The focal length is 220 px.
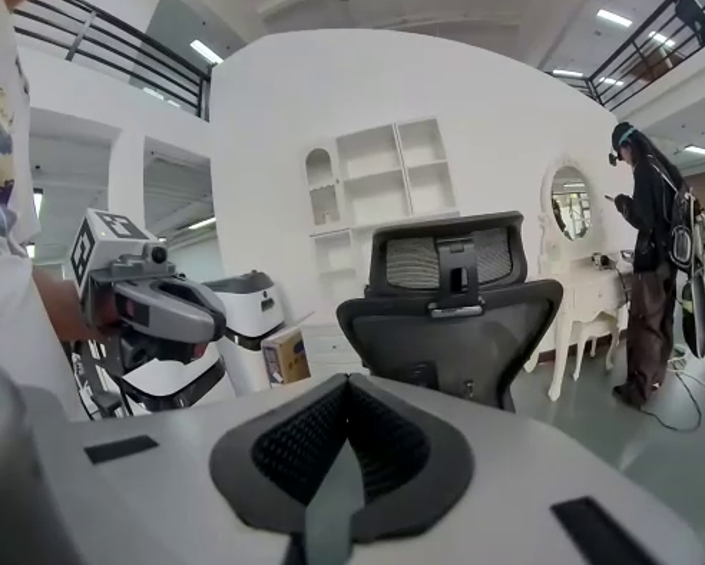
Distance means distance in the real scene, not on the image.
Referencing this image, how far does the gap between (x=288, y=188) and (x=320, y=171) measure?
35.8 centimetres

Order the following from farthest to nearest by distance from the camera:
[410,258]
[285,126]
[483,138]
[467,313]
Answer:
[285,126], [483,138], [410,258], [467,313]

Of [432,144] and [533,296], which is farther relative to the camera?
[432,144]

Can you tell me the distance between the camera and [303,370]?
1249 mm

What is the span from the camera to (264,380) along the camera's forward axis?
1.251m

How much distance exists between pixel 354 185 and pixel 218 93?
2.045 m

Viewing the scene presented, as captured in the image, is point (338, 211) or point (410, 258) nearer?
point (410, 258)

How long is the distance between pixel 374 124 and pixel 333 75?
632 millimetres

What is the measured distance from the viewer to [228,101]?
1.627 metres

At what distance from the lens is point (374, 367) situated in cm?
59.3

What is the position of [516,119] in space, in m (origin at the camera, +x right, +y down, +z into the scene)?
(1.216, -1.182, 1.118)

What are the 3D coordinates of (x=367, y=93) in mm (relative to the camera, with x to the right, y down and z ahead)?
(116, -1433, 1317)

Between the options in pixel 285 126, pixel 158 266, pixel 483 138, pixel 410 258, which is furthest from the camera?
pixel 285 126

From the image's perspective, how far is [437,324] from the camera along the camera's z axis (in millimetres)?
467

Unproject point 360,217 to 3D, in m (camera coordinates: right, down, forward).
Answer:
(0.058, -0.478, 1.540)

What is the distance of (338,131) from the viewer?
141.6 cm

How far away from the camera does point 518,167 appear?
119.0cm

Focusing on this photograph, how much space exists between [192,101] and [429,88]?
8.211 ft

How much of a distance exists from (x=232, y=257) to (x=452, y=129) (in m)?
2.103

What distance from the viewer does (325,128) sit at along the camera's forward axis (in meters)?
1.435

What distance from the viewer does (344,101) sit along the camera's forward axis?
1.365 metres

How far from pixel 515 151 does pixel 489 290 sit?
153.2cm

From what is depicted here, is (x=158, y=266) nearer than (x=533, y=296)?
Yes
